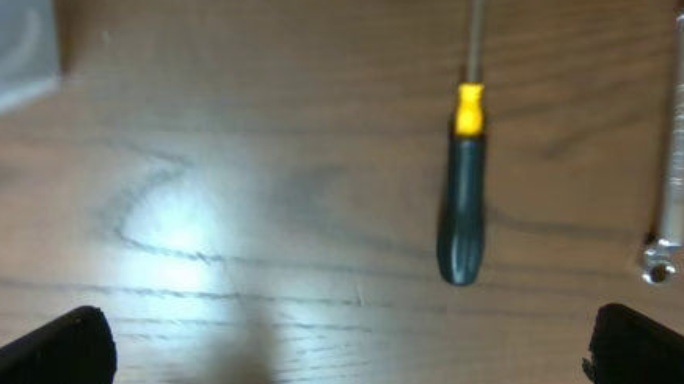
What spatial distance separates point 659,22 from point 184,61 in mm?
222

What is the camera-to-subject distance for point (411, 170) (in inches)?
9.90

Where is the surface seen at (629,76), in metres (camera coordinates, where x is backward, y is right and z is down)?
(-0.238, 0.137, -0.055)

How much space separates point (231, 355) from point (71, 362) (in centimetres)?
20.9

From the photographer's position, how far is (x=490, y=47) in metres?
0.23

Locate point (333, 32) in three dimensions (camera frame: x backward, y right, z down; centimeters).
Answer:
(-23.0, -0.4, -7.4)

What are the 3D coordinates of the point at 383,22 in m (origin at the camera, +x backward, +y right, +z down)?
(-0.229, 0.019, -0.078)

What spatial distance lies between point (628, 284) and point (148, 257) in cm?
25.3

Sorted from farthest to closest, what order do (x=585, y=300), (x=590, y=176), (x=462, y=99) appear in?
(x=585, y=300) → (x=590, y=176) → (x=462, y=99)

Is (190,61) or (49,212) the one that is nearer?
(190,61)

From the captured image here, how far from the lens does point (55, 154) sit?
0.810 feet

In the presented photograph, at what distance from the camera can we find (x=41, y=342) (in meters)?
0.08

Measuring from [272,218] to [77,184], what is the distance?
98 millimetres

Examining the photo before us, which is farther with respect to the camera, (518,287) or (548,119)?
(518,287)

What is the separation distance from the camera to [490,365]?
0.29 meters

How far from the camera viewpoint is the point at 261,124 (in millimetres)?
243

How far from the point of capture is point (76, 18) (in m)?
0.23

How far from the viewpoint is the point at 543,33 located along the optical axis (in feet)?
0.76

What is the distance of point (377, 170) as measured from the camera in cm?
25.1

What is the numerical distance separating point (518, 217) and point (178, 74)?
182 millimetres

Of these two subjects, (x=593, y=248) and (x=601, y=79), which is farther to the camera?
(x=593, y=248)

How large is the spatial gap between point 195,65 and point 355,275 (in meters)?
0.13

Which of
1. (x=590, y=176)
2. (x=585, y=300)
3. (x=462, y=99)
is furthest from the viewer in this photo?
(x=585, y=300)
